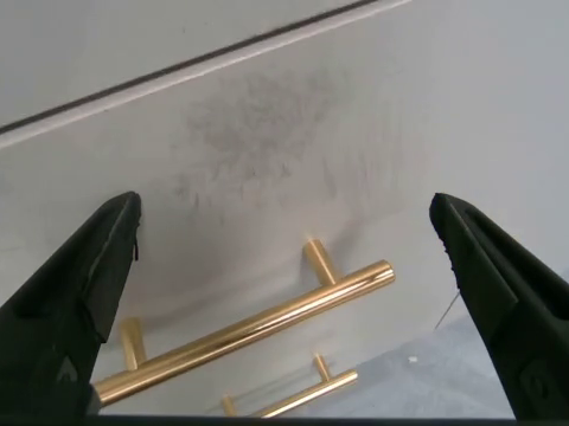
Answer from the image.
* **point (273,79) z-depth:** 5 inches
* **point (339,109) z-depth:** 6 inches
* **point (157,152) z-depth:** 5 inches
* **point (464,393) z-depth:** 23 inches
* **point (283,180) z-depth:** 7 inches
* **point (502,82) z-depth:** 8 inches
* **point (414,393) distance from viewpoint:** 23 inches
